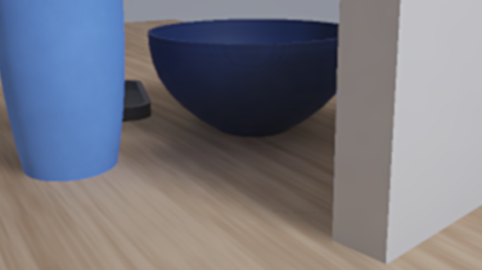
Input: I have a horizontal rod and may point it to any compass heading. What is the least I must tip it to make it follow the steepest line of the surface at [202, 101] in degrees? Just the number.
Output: 55
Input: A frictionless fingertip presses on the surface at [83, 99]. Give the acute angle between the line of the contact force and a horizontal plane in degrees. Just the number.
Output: 5
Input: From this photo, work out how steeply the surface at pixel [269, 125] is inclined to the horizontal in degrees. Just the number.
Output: 39
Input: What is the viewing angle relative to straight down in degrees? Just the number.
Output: 72
